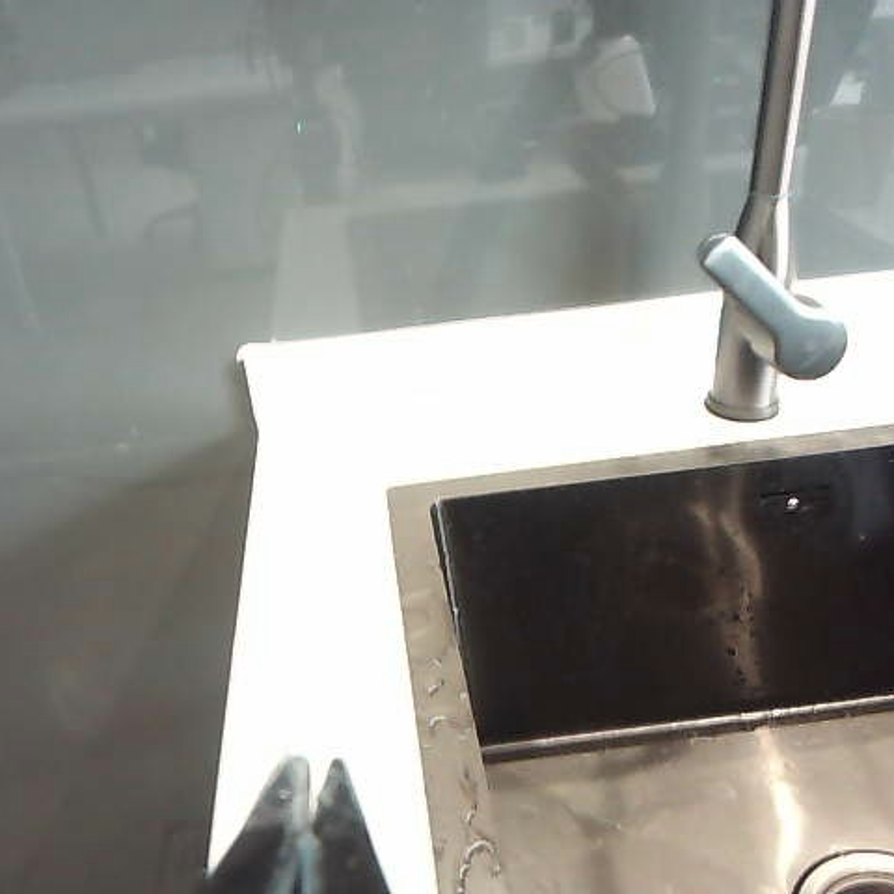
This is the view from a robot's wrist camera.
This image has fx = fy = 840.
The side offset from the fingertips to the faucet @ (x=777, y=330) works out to 21.5 cm to the right.
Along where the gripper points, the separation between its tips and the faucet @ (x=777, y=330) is 37.9 cm.
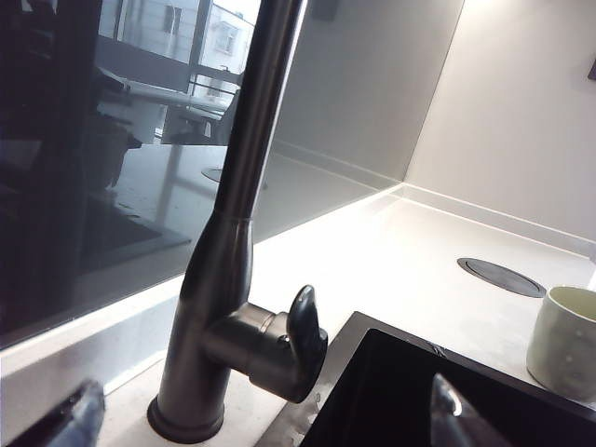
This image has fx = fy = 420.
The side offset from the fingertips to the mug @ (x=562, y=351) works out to 26.8 cm to the right.
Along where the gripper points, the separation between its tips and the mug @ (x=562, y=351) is 25.4 cm.
